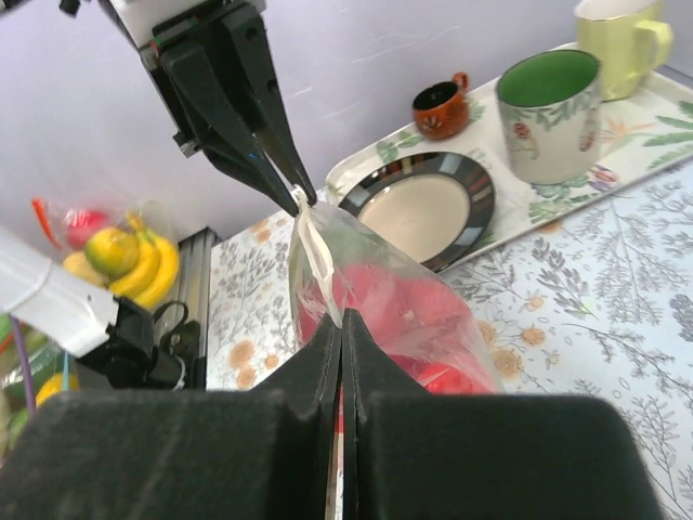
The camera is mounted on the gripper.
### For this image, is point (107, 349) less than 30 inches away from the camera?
Yep

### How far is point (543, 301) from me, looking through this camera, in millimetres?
About 425 millimetres

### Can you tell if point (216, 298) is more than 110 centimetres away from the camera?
Nope

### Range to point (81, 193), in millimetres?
About 695 millimetres

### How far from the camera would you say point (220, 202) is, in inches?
About 29.6 inches

